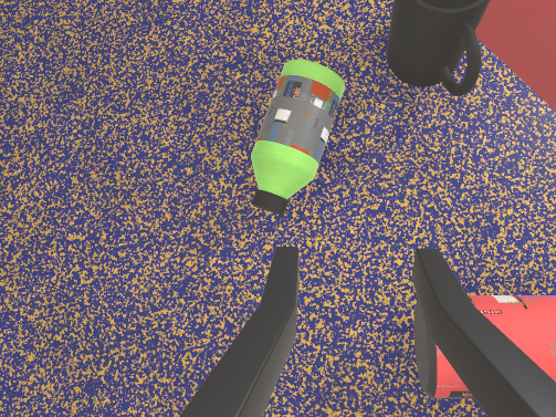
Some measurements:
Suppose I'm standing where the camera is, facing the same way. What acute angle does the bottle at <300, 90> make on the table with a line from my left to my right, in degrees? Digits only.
71
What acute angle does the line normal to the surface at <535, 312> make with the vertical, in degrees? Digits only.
46
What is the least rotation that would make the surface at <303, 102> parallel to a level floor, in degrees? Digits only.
10
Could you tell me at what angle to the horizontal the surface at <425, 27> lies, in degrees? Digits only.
90
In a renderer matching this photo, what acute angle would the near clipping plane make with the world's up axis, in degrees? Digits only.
76
